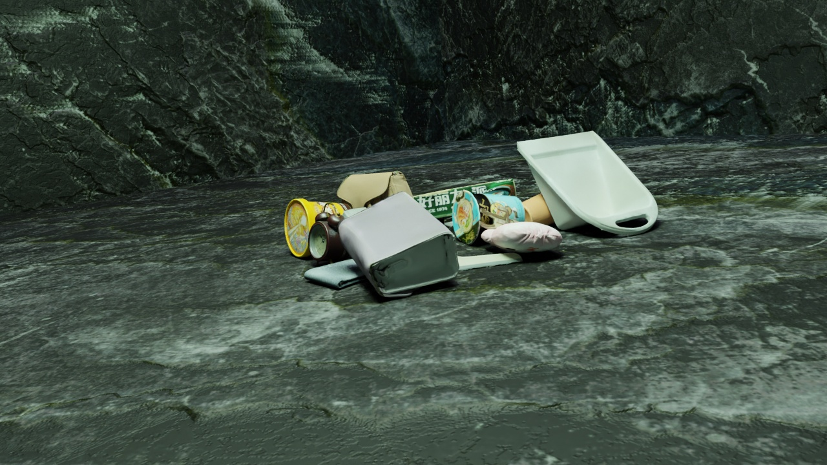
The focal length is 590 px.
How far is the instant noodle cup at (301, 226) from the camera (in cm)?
122.5
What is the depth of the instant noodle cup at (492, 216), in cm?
120.0
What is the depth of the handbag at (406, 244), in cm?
97.2
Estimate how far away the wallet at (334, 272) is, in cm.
103.6
